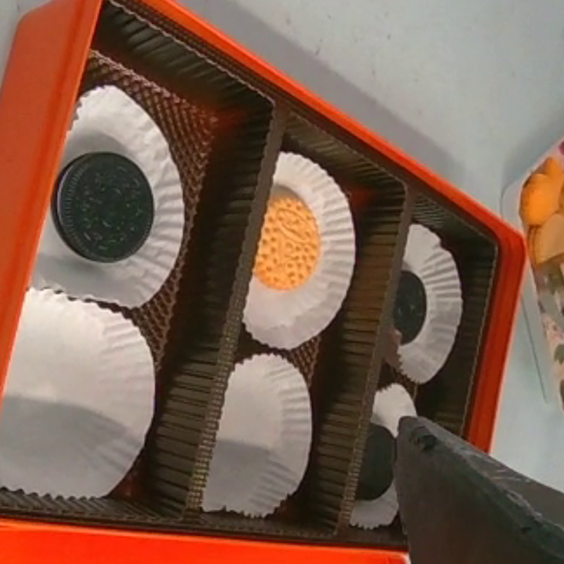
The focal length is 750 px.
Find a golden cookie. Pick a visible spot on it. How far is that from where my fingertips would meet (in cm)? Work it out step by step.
Where the fingertips would meet: pixel (189, 432), depth ≈ 14.9 cm
Golden cookie: pixel (288, 253), depth ≈ 38.4 cm
Forward = object depth − fingertip depth = 38.4 − 14.9 = 23.5 cm
Right of the fingertips ≈ 4.8 cm
Down from the fingertips ≈ -6.4 cm
Distance = √(forward² + right² + down²) = √(23.5² + 4.8² + (-6.4)²) = 24.8 cm
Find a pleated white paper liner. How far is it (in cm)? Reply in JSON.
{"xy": [82, 385], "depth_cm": 32.3}
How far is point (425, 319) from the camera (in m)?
0.463
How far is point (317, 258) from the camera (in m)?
0.398
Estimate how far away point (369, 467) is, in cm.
44.7
